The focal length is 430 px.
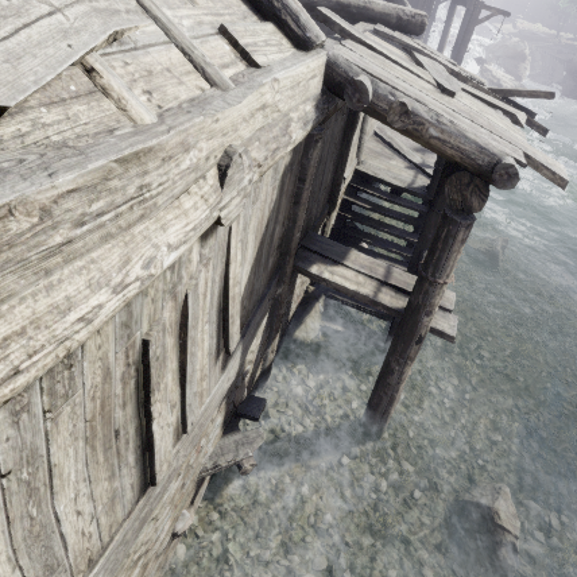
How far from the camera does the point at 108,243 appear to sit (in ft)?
6.89

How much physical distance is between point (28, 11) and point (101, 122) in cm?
53

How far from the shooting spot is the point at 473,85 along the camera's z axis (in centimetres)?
641

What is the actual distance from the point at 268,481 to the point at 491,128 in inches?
232

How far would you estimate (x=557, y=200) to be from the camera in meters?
17.8

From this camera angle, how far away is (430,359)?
9.38m

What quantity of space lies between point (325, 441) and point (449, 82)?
233 inches

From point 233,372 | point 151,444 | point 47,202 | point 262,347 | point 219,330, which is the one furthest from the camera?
point 262,347

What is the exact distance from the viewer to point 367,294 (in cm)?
635

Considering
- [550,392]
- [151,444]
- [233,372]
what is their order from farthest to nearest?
[550,392], [233,372], [151,444]

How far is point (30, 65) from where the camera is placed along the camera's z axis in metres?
1.79

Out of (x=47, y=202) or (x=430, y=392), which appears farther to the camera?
(x=430, y=392)

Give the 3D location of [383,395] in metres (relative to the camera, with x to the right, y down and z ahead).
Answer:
(1.57, 1.71, 7.09)

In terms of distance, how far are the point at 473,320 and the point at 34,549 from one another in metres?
10.1

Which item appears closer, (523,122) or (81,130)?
(81,130)

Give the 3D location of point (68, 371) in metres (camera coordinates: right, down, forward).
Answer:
(-1.04, 0.38, 2.25)

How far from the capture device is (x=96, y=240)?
2.01 meters

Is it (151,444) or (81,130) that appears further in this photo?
(151,444)

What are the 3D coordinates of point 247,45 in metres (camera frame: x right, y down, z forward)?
(-0.33, -2.02, 3.43)

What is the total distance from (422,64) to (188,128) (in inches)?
193

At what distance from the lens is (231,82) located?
2.97 meters

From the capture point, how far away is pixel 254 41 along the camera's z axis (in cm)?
357

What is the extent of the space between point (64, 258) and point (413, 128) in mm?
4001
